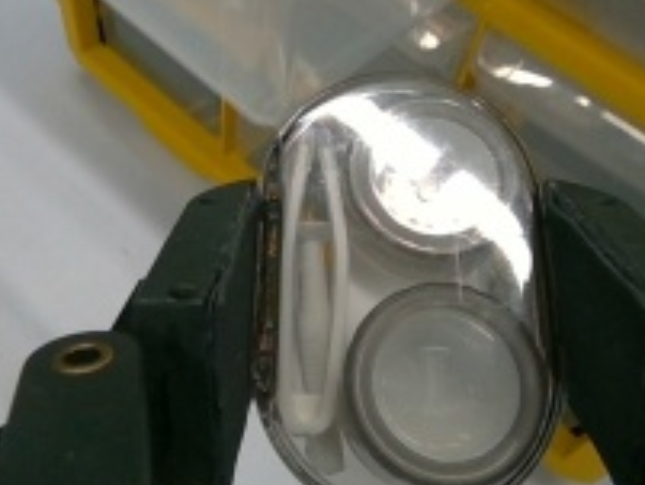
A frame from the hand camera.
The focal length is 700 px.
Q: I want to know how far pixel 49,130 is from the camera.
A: 42.8 centimeters
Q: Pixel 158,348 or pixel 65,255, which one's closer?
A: Pixel 158,348
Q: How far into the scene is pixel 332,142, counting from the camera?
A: 10.3 centimeters
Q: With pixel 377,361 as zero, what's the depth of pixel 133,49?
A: 32.5 centimeters
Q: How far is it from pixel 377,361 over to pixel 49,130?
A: 39.0 centimeters
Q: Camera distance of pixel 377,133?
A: 10.4 centimeters
